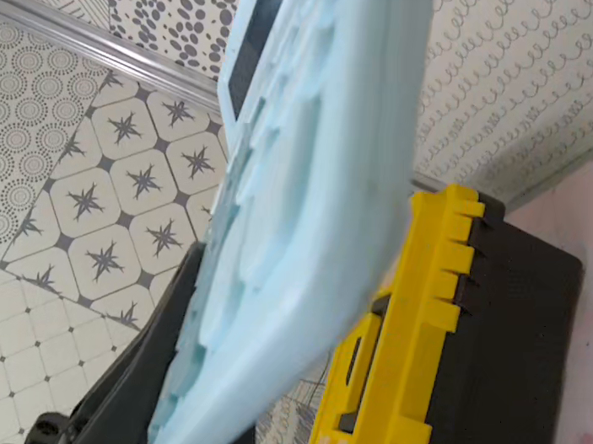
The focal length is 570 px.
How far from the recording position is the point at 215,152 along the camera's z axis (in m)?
0.800

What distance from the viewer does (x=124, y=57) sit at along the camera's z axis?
787mm

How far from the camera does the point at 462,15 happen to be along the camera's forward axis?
1.928 ft

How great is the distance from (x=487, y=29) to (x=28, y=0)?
607 millimetres

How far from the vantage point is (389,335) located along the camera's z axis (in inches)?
20.50

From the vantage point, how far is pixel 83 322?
0.676 meters

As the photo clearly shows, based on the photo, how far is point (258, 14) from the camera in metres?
0.174

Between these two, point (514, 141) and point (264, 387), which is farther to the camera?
point (514, 141)

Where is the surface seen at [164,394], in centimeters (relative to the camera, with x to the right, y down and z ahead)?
(-3.1, 3.7, 12.8)

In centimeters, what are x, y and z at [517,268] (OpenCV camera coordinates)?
(20.9, 4.1, 55.8)

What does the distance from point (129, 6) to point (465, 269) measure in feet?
1.713

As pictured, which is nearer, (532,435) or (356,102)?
(356,102)

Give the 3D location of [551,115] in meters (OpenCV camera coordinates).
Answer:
(0.286, -0.114, 0.667)

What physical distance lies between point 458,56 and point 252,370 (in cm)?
62.2

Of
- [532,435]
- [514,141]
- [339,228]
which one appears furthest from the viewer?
[514,141]

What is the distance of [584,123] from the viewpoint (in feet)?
2.169

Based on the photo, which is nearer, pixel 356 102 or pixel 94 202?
pixel 356 102

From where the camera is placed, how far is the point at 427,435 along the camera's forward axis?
0.482 meters

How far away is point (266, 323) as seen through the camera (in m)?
0.063

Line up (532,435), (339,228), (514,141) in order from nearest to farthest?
1. (339,228)
2. (532,435)
3. (514,141)

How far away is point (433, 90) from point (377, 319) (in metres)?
0.279

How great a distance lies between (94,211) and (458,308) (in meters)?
0.465

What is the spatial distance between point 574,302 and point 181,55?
557mm
